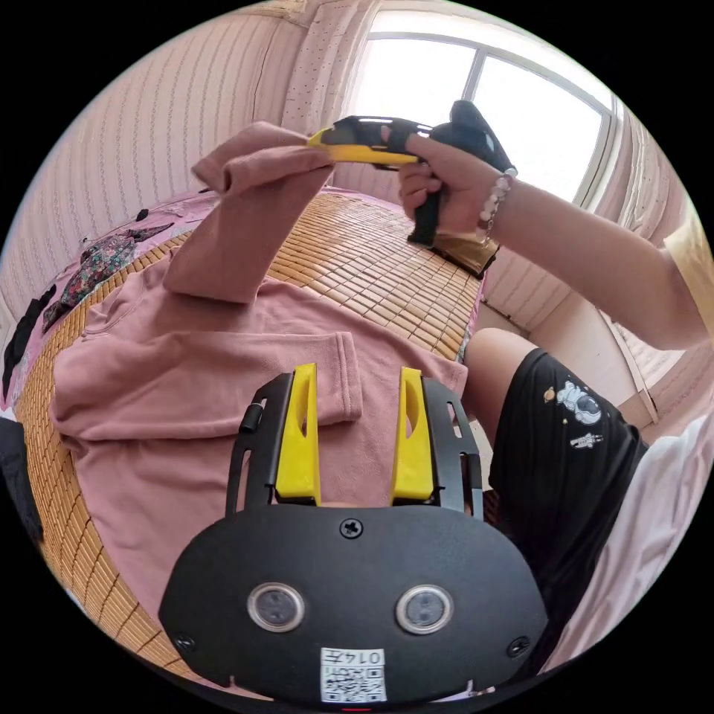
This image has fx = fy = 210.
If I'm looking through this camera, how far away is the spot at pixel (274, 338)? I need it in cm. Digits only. 26.5
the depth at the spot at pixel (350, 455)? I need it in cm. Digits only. 21.1
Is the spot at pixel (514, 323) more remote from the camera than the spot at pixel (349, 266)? Yes.
